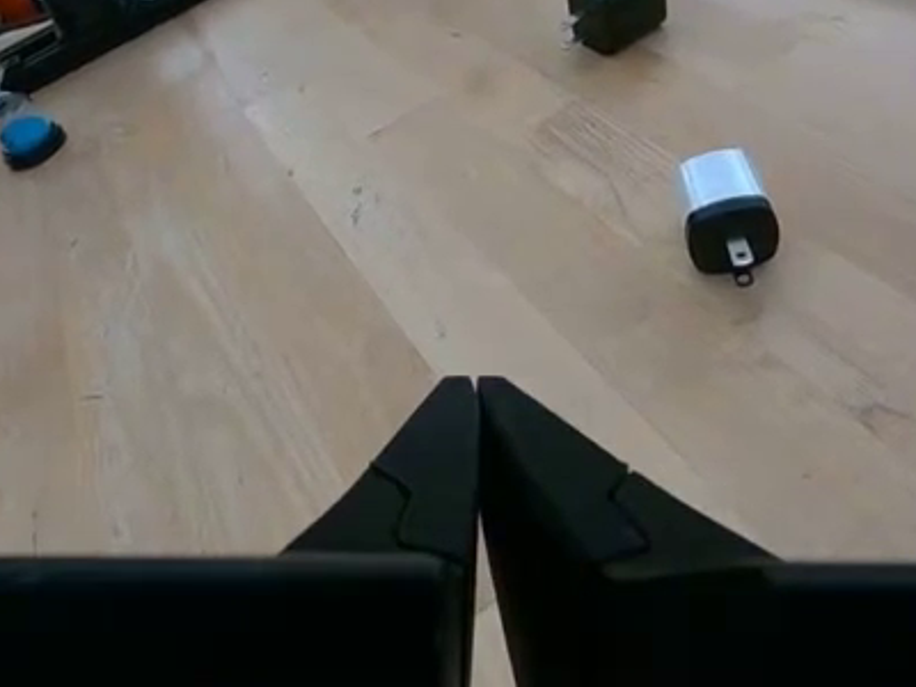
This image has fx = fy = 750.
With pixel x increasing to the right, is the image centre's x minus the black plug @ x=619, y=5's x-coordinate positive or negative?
negative
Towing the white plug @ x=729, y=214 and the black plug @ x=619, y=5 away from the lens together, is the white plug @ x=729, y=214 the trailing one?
yes
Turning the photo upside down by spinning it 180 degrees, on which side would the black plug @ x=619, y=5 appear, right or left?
left
